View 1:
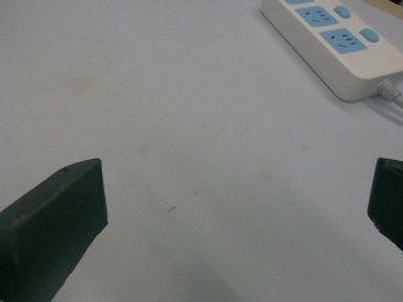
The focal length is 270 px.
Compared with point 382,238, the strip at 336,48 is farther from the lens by 0.07 meters.
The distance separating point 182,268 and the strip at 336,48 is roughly 0.22 meters.
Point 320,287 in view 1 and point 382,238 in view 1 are 0.06 meters apart.
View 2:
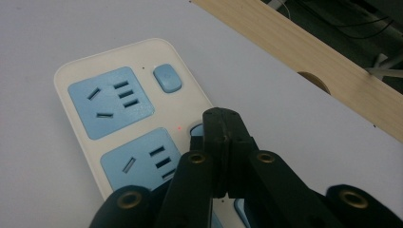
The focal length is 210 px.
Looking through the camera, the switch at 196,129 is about 0.11 meters away.
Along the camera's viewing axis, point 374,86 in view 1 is 0.23 meters out.
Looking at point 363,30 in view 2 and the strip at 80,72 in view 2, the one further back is point 363,30 in view 2.
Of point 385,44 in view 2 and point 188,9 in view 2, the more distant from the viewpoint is point 385,44 in view 2.
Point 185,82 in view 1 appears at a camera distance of 0.24 meters.
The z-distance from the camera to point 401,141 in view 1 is 0.22 meters.
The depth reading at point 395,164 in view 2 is 0.17 meters.
